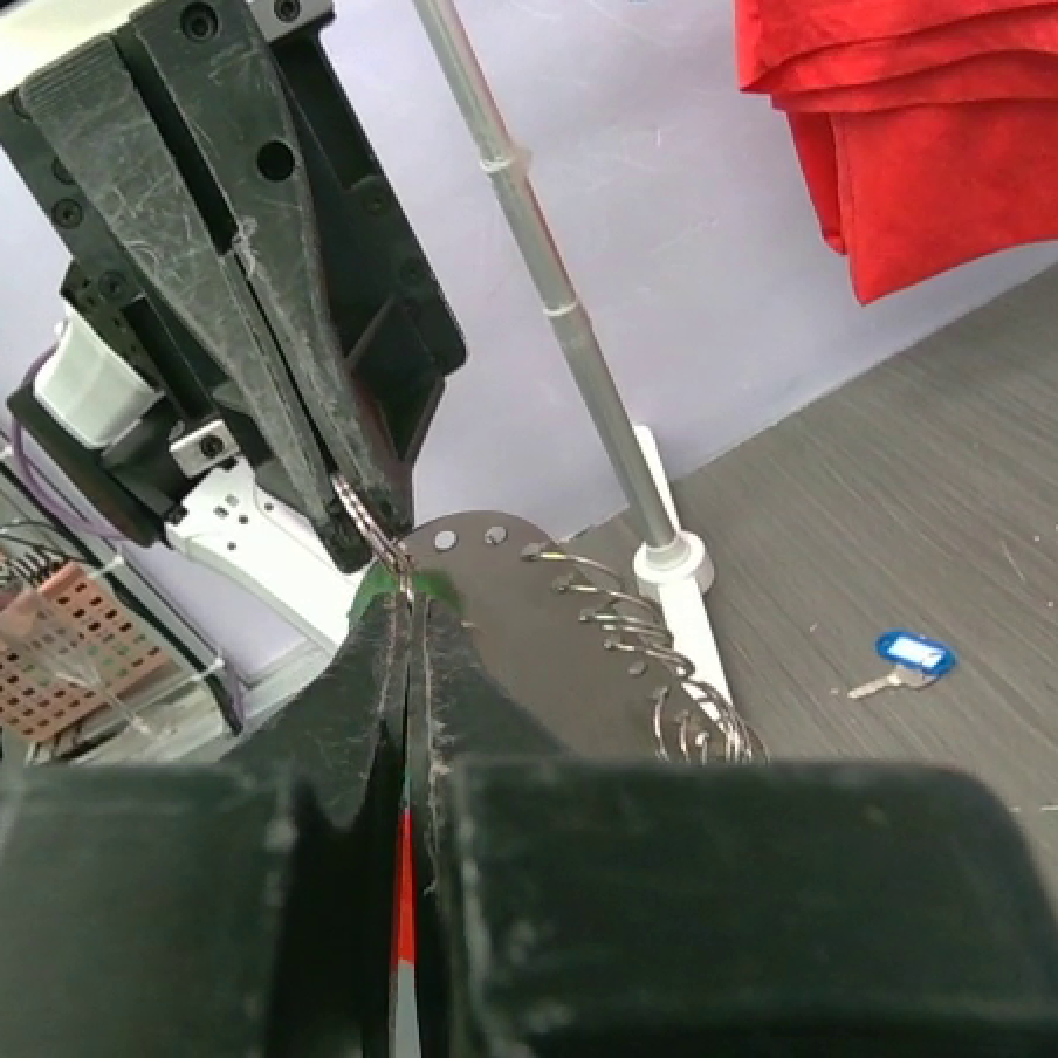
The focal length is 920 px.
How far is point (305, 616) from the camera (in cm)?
55.1
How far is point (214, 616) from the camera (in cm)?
87.3
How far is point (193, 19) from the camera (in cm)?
18.3
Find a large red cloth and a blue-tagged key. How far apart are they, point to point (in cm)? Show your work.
Large red cloth: at (979, 92), depth ~ 52.4 cm
Blue-tagged key: at (916, 658), depth ~ 56.5 cm
Gap in the image plane ~ 33.4 cm
Depth gap = 56.5 - 52.4 = 4.1 cm
Total distance = sqrt(gap in the image plane**2 + depth gap**2) = sqrt(33.4**2 + 4.1**2) = 33.7 cm
